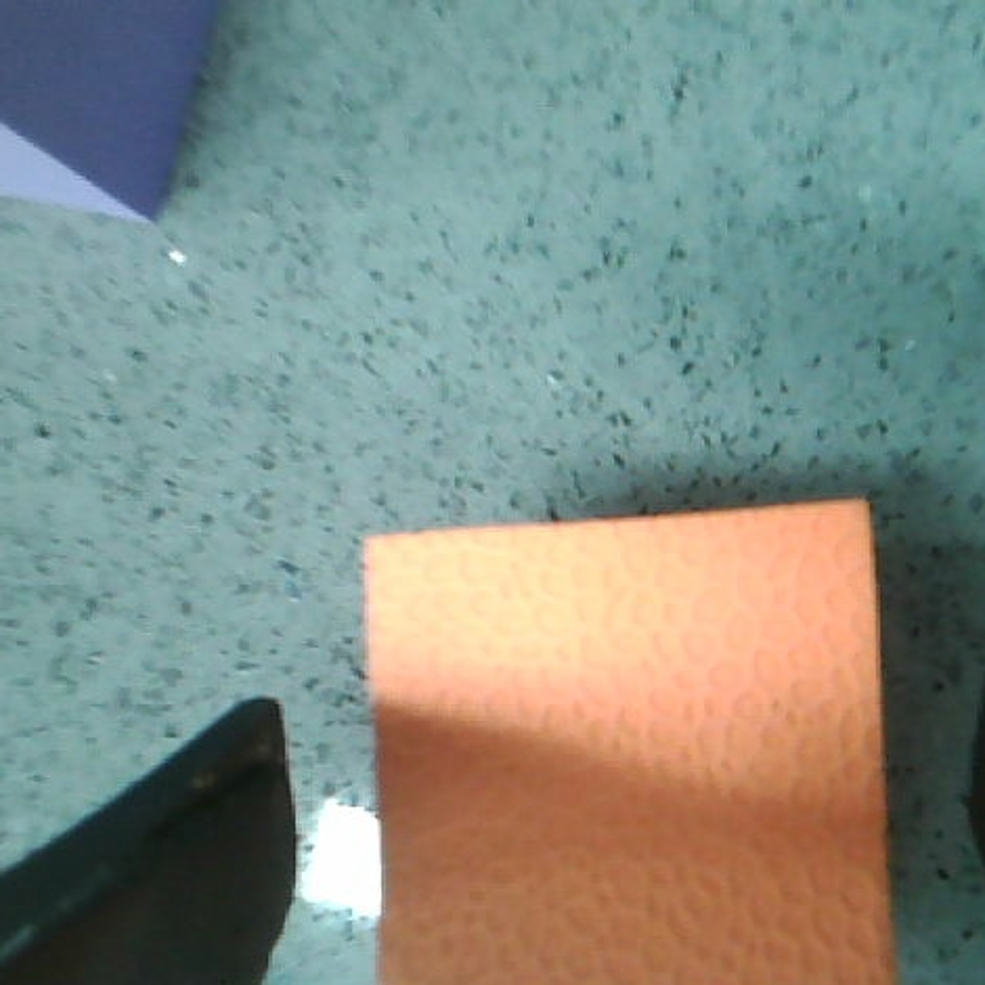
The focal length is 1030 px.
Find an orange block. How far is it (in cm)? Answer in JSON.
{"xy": [631, 786], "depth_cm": 11.2}
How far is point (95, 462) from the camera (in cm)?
20.3
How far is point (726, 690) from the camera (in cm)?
11.2
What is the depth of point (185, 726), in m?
0.191
